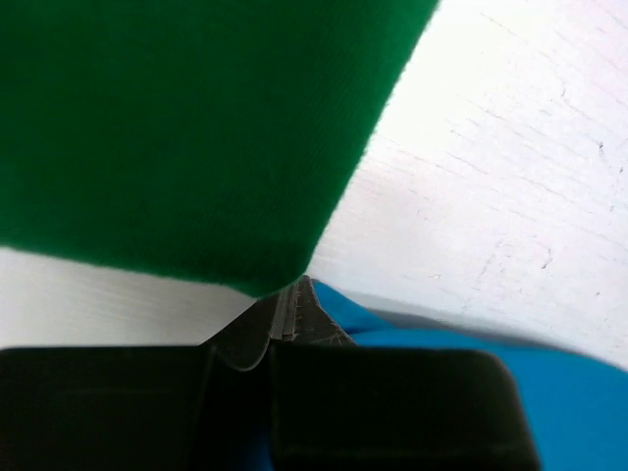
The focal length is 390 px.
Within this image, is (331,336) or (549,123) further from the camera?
(549,123)

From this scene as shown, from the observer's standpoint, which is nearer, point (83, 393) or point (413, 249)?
point (83, 393)

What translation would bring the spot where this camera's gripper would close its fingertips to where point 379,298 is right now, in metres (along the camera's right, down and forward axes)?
(0.040, 0.011, 0.033)

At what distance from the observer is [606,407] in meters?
0.230

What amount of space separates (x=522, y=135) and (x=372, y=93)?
0.141 m

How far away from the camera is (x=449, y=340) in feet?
0.636

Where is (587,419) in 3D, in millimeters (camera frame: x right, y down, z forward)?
(169, 109, 230)

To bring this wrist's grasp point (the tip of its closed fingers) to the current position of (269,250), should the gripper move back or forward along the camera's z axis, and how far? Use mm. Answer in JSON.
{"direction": "back", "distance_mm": 89}

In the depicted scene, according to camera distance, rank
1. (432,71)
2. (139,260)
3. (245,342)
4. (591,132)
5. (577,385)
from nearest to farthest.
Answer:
(139,260) → (245,342) → (432,71) → (591,132) → (577,385)

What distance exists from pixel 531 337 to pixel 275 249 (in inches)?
8.05

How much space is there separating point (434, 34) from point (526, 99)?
49 mm

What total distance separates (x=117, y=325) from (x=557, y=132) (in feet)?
0.682

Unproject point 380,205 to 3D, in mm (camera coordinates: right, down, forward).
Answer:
(31, -14, 164)

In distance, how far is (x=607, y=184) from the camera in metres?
0.180

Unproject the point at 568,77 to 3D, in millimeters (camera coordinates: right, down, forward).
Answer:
(107, -66, 156)

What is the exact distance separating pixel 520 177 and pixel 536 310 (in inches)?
3.09

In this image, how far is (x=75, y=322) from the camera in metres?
0.162

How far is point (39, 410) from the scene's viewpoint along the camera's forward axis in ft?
0.102

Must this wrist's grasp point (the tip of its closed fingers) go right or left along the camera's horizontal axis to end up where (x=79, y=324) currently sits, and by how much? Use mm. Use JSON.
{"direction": "left", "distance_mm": 91}

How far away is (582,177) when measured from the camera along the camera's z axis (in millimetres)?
175

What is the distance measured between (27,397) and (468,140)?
6.51 inches

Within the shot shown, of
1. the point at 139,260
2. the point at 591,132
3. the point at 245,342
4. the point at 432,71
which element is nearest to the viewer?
the point at 139,260

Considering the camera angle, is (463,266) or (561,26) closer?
(561,26)

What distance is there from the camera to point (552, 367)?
214 mm

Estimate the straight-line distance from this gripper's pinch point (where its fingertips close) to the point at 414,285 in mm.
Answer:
66

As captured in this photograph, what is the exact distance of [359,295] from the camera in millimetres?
180

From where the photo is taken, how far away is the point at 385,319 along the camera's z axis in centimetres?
18.8
